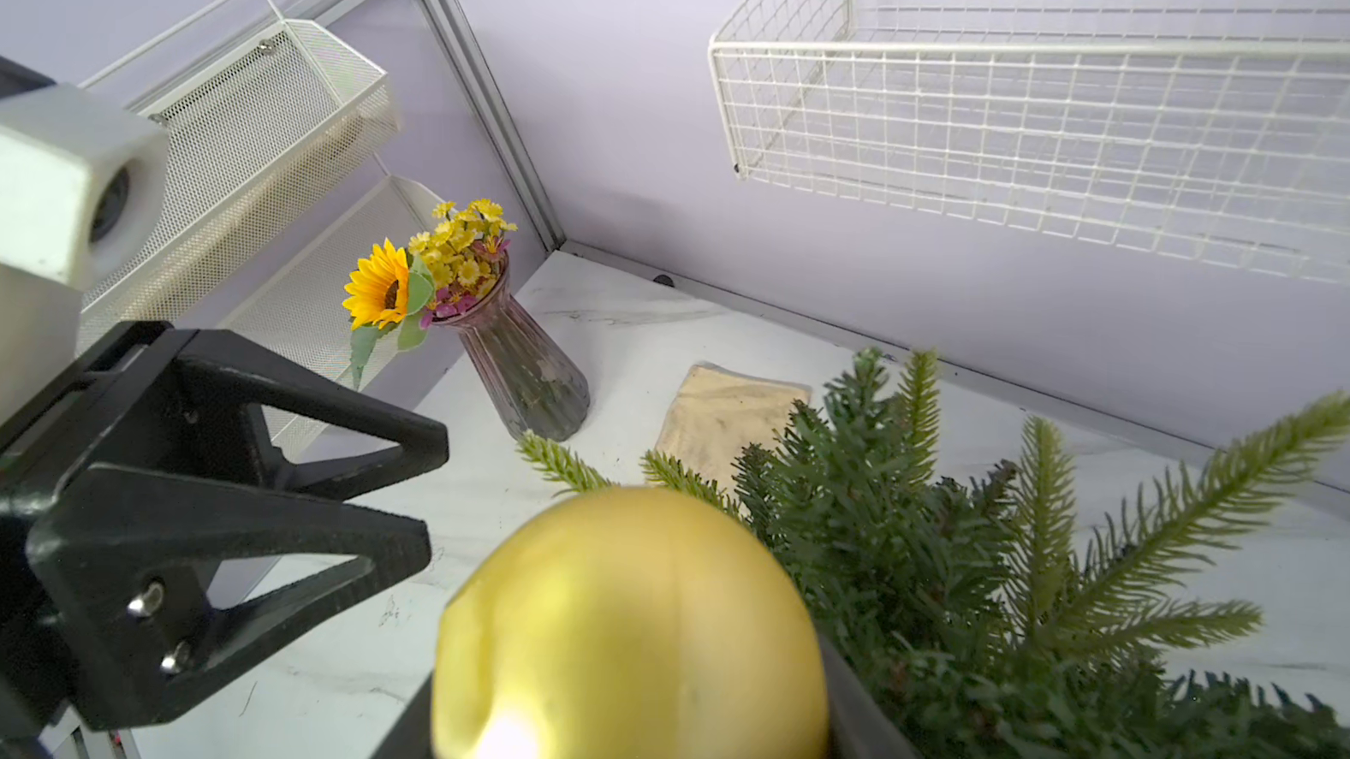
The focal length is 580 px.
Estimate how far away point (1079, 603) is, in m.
0.191
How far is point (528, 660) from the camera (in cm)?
7.1
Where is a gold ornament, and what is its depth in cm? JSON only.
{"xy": [633, 702], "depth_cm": 6.8}
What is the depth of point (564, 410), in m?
0.640
